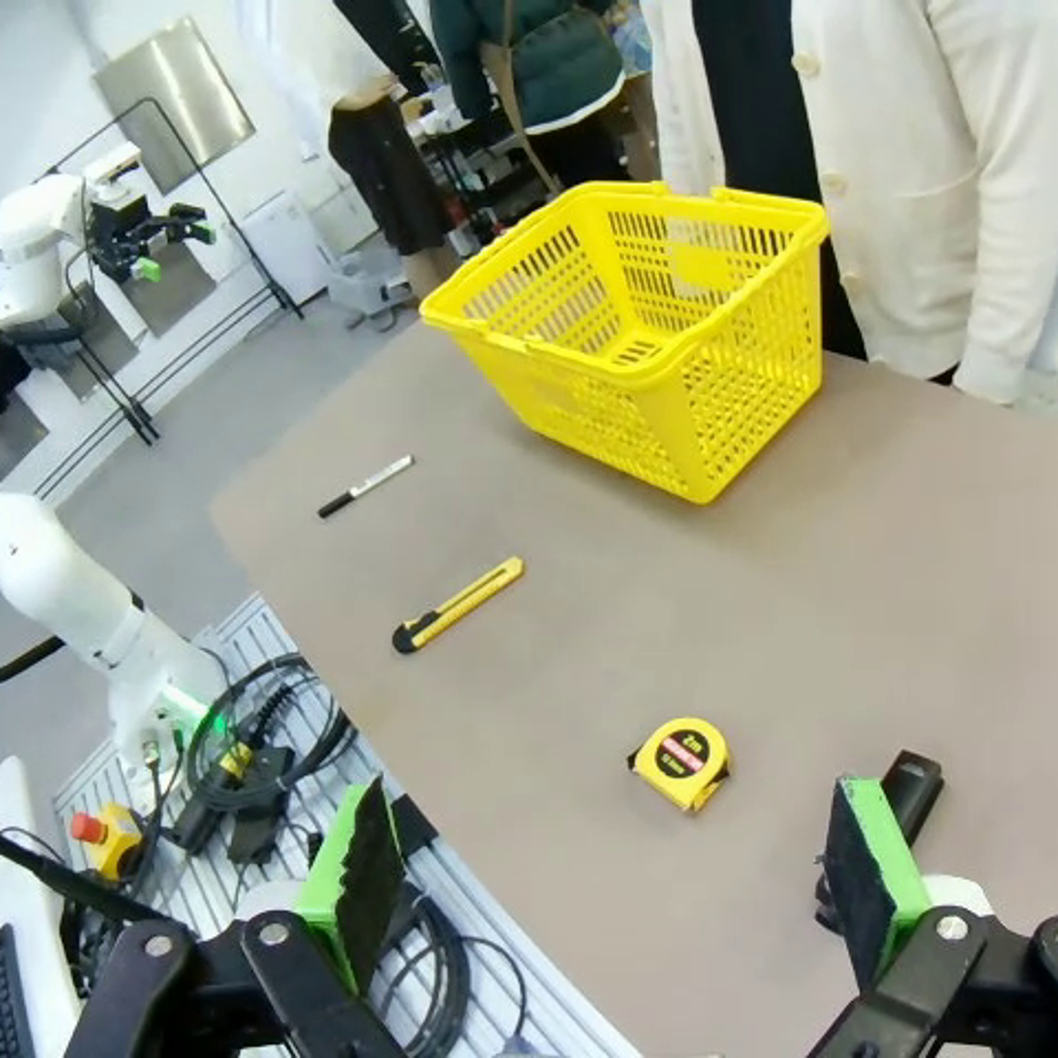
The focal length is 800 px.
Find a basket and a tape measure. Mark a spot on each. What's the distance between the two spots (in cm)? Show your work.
Basket: at (642, 320), depth ≈ 91.3 cm
Tape measure: at (682, 759), depth ≈ 53.5 cm
Gap in the image plane ≈ 41.1 cm
Depth gap = 91.3 - 53.5 = 37.8 cm
Straight-line distance = √(gap in the image plane² + depth gap²) = √(41.1² + 37.8²) = 55.8 cm
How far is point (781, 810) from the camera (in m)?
0.506
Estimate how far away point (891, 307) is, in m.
0.751
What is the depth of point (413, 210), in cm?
230.8
